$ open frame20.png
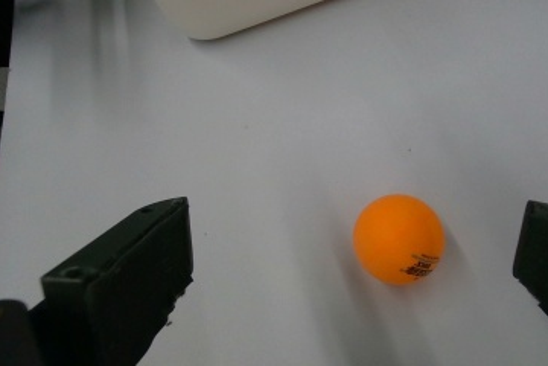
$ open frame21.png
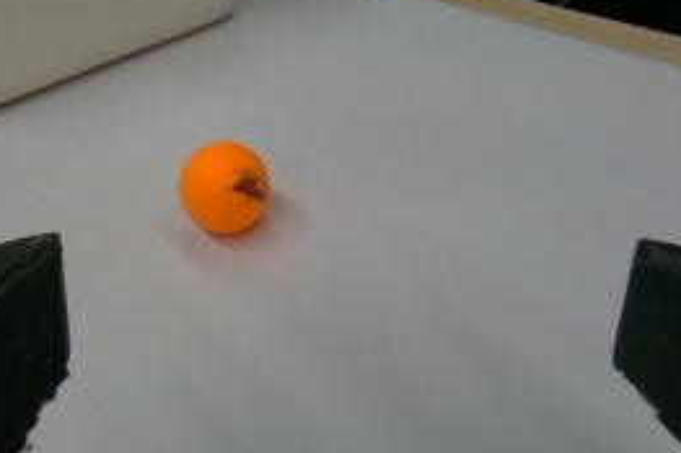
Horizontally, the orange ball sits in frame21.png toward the left.
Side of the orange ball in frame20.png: right.
